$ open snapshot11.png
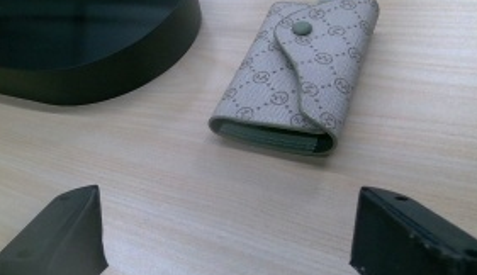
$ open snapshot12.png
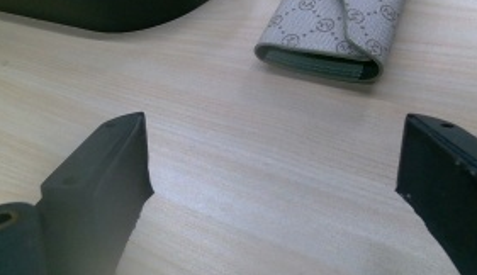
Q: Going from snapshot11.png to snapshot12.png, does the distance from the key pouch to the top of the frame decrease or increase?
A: decrease
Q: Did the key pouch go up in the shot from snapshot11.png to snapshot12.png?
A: yes
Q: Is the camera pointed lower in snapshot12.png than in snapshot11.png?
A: yes
